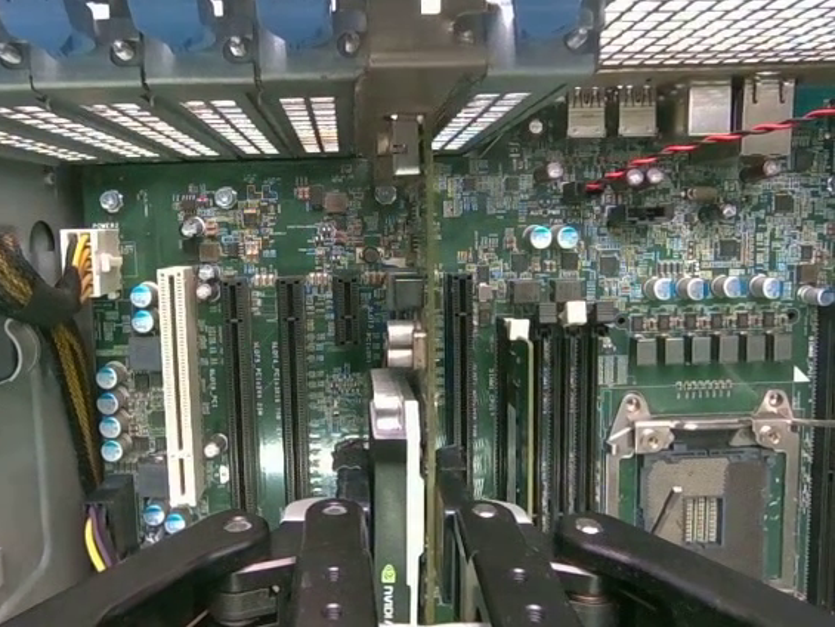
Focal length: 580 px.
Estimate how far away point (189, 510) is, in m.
0.219
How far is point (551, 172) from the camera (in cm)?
20.3
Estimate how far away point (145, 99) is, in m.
0.113
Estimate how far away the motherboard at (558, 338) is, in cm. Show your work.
Actual size: about 27.2 cm
Opposite edges: (96, 302), (815, 359)
Apparent size = sqrt((815 - 96)^2 + (359 - 302)^2) = 721 px
Depth = focal length * actual size / apparent size = 580 * 27.2 / 721 = 21.9 cm
